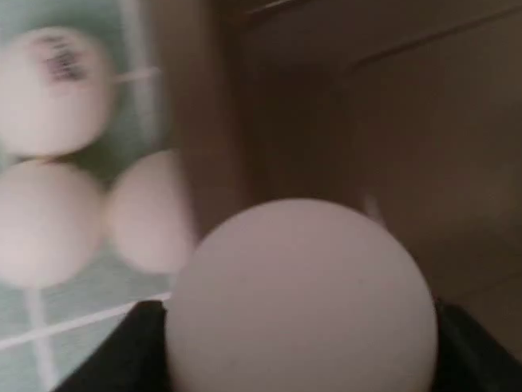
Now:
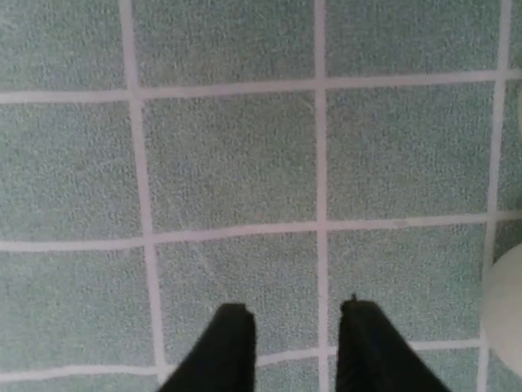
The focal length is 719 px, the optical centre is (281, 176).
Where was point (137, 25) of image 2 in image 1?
out of view
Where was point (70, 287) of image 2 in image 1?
out of view
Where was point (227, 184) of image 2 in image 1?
out of view
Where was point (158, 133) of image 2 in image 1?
out of view
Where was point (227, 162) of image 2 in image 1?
out of view
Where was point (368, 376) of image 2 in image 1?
on the gripper
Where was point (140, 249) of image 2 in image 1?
out of view
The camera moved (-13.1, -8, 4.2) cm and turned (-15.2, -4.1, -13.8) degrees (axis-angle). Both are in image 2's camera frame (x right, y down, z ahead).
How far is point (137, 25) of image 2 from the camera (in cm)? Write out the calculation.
Match in image 1: out of view, so can't triangulate
Depth by eye ≈ 17.4 cm
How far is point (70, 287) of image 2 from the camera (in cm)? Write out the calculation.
Match in image 1: out of view, so can't triangulate
Depth by eye ≈ 19.4 cm
